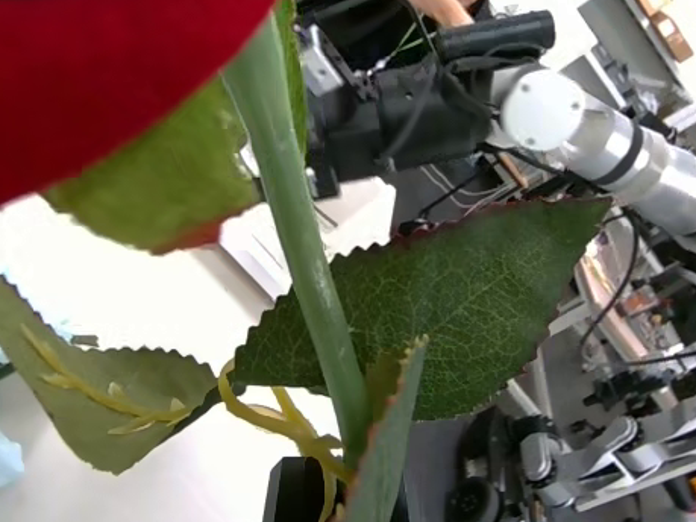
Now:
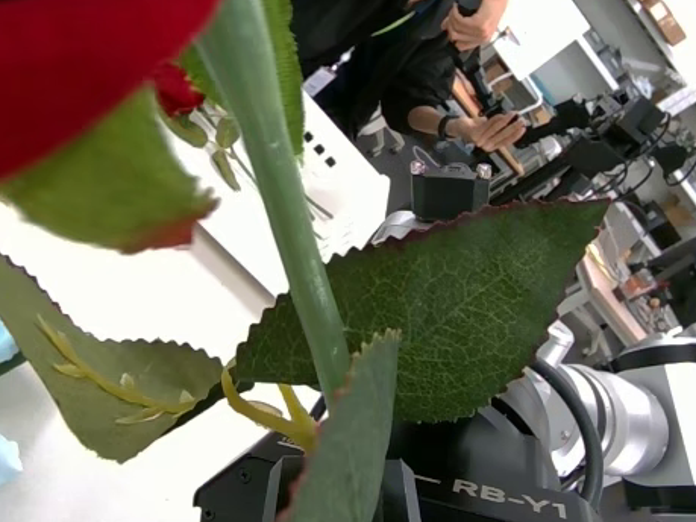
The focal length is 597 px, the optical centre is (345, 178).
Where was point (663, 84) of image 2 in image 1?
[669, 100]
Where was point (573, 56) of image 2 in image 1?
[581, 71]
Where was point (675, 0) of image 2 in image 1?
[683, 17]
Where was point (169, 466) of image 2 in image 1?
[169, 472]
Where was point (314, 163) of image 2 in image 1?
hidden
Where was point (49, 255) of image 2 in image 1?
[56, 258]
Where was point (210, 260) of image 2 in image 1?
[214, 266]
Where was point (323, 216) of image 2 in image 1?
[328, 225]
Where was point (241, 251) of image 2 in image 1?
[246, 258]
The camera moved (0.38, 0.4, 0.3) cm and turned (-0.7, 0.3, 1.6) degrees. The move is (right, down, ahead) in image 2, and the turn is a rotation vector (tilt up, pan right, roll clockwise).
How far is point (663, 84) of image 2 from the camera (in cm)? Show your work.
Same point in image 1: (669, 100)
Lens distortion: small
Corrected for the turn = (669, 100) rotated by (0.7, -0.3, -1.6) degrees = (663, 84)
Shift in x = 663 - 663 = 0 px, too small to triangulate
Estimated depth ≈ 519.6 cm
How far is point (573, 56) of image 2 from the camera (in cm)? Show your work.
Same point in image 1: (581, 71)
Lens distortion: small
Corrected for the turn = (581, 71) rotated by (0.7, -0.3, -1.6) degrees = (575, 57)
Shift in x = 575 - 573 = 2 px, too small to triangulate
Estimated depth ≈ 537.3 cm
